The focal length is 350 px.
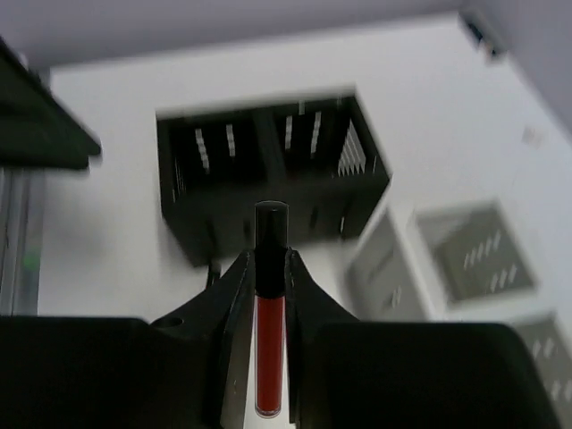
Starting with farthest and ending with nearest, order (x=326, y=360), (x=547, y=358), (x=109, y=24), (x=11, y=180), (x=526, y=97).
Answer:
(x=526, y=97), (x=109, y=24), (x=11, y=180), (x=547, y=358), (x=326, y=360)

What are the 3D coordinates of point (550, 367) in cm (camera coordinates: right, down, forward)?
(18.8, 10.5, 24.6)

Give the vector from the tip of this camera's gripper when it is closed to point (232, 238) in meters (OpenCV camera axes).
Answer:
(-0.043, 0.000, 0.175)

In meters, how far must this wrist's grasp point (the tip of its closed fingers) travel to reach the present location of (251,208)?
0.139

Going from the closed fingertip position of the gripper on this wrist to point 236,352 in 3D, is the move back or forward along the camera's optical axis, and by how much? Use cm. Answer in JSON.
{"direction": "back", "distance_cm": 6.8}

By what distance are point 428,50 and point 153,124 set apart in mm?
472

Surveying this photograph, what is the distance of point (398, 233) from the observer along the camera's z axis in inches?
10.87

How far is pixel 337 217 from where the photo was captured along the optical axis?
338mm

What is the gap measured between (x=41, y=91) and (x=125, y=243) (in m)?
0.227

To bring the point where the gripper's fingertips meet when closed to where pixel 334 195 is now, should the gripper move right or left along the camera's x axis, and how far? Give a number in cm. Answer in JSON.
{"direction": "right", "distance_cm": 4.7}

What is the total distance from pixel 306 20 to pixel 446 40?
9.97 inches

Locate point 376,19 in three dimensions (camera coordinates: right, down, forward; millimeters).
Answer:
(158, -351, 606)

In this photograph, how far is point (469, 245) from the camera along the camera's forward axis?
1.032 feet

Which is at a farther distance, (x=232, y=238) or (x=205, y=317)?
(x=232, y=238)

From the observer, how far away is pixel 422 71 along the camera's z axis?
571 millimetres

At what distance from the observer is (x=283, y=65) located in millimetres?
560

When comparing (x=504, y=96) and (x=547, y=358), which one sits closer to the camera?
(x=547, y=358)

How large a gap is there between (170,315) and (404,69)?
23.63 inches

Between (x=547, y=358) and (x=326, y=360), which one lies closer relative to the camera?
(x=326, y=360)

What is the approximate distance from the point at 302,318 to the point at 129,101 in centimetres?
52.6

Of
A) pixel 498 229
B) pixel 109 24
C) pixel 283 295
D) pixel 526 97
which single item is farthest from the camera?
pixel 526 97

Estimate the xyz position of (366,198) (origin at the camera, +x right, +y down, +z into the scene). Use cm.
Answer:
(7.2, -1.9, 31.4)

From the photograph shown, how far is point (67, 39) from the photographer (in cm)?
50.8

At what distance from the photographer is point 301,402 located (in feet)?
0.206

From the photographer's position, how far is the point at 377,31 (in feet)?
2.016

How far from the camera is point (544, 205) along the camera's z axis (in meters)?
0.455
